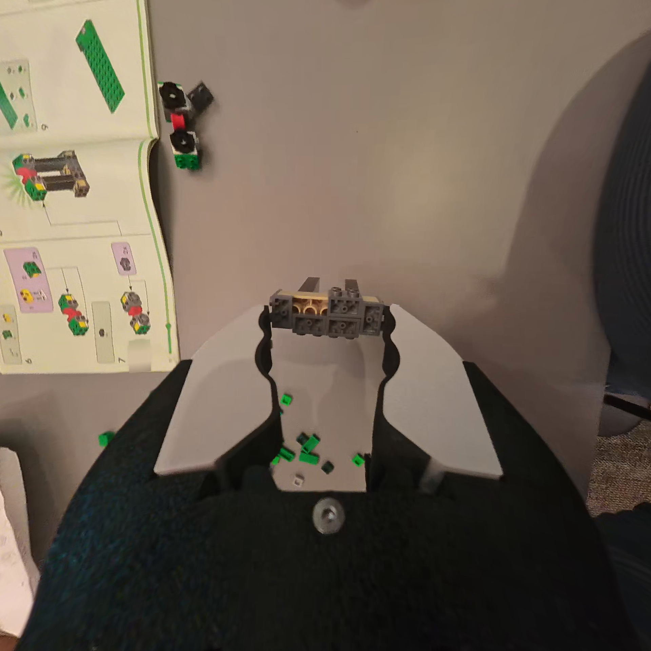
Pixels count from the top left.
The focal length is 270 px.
Roughly how far is the wheel-and-red subassembly located at 181,125 from the table located at 352,176 in the actual scene? Round it. Tell me briefly. Answer: About 13 centimeters apart.
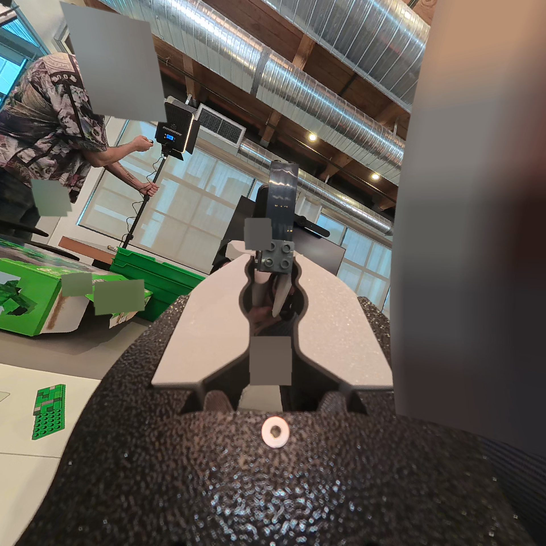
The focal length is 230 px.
Roughly how far is the tall black Lego column located at 282,204 from the person located at 44,118 in the actual scene? Round it. Tell me briefly. Answer: About 159 centimeters apart.
